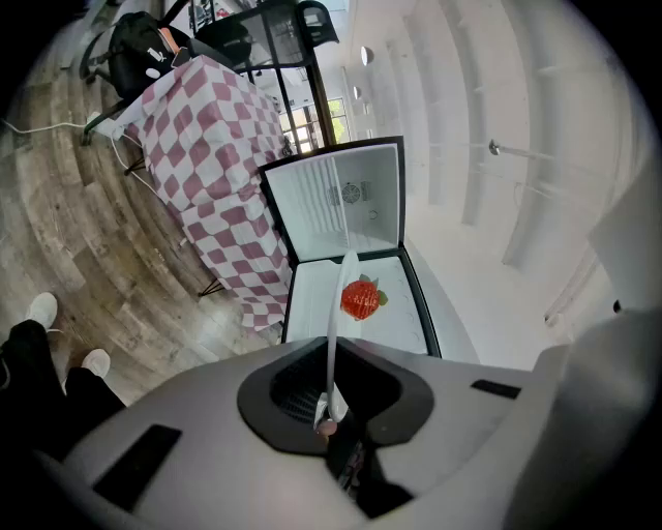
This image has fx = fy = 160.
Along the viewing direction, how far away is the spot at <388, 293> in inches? ~18.6 inches
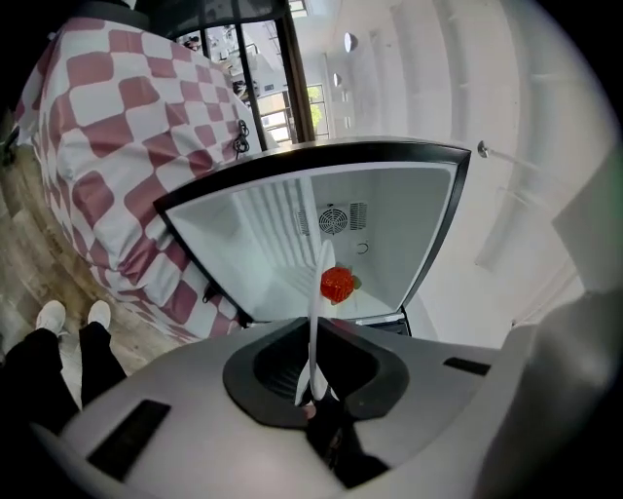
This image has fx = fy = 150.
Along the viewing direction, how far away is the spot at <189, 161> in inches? ~9.6 inches
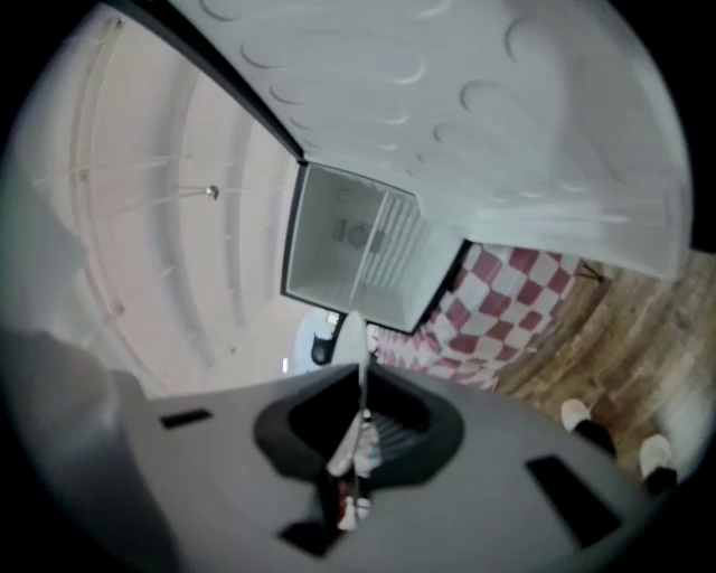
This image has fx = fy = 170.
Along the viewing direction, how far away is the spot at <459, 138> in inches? ~4.9 inches
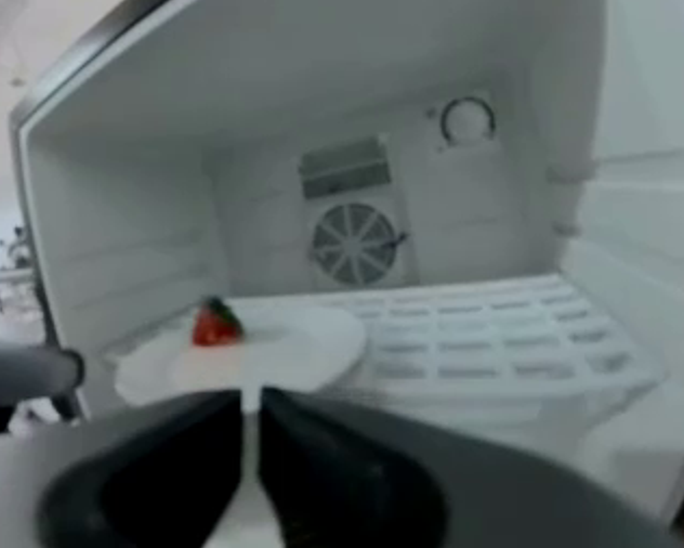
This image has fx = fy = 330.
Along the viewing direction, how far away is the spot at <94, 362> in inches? ~8.5 inches
